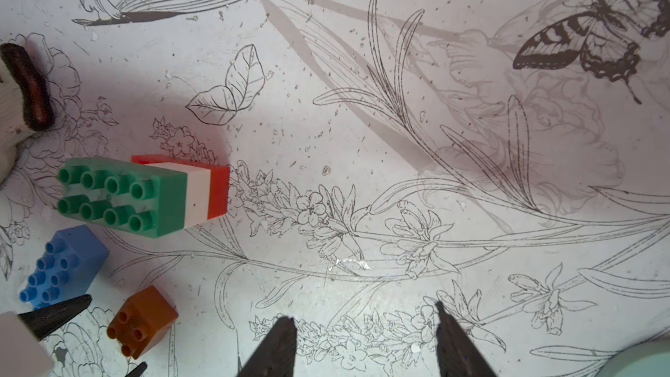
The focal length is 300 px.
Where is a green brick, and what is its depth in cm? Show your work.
Position in the image: (126, 196)
Edge pixels: (63, 186), (185, 208)
Span in the image = sqrt((185 - 63)**2 + (208 - 186)**2) = 124 px
Actual span ~ 6.7 cm
Depth = focal length * actual span / span in the image = 300 * 6.7 / 124 = 16.2 cm
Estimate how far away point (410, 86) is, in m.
0.181
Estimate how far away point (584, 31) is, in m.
0.160
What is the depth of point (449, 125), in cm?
17.7
